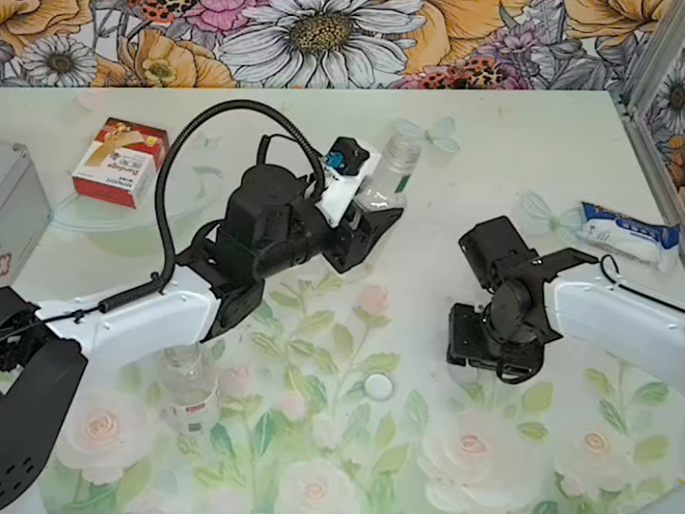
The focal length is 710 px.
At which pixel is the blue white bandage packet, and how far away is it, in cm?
(655, 243), 101.6 cm
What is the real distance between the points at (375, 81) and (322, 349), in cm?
52.0
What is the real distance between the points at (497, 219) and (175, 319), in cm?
38.4
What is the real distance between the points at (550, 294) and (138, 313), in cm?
37.1
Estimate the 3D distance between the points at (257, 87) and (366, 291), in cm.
44.4
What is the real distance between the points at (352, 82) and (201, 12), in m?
0.302
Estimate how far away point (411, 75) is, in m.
1.255
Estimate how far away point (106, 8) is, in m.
1.128
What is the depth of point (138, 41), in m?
1.188
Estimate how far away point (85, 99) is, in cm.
125.3
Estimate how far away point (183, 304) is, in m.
0.608
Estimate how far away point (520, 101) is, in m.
1.264
